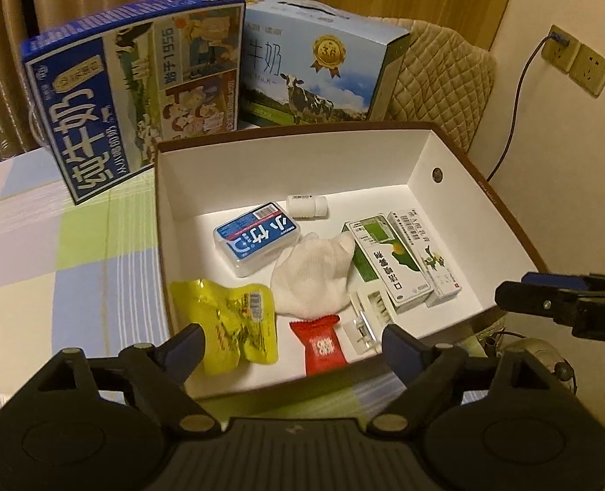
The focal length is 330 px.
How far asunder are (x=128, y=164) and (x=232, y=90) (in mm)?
180

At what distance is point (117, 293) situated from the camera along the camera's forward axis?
315 mm

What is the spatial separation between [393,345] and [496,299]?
0.113 m

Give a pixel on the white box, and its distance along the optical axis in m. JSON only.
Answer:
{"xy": [161, 216], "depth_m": 0.245}

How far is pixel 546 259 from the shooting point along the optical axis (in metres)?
0.651

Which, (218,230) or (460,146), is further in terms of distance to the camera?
(460,146)

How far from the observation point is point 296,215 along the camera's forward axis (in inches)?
15.64

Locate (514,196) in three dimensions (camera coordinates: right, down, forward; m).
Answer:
(0.536, -0.125, 0.712)

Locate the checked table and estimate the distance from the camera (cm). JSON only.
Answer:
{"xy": [59, 256], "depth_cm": 32.5}

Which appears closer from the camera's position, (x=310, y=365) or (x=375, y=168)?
(x=310, y=365)

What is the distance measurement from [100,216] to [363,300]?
33.7 cm

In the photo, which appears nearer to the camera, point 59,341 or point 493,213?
point 59,341

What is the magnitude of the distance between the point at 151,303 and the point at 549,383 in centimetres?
33.7

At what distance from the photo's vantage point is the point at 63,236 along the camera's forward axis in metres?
0.342

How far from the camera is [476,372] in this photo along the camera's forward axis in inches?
3.28

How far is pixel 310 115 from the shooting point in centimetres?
46.0

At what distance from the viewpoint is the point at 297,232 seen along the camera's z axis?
1.196 feet

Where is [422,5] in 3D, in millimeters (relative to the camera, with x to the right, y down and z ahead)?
(240, -474, 498)

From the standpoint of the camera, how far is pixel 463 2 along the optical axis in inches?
19.83
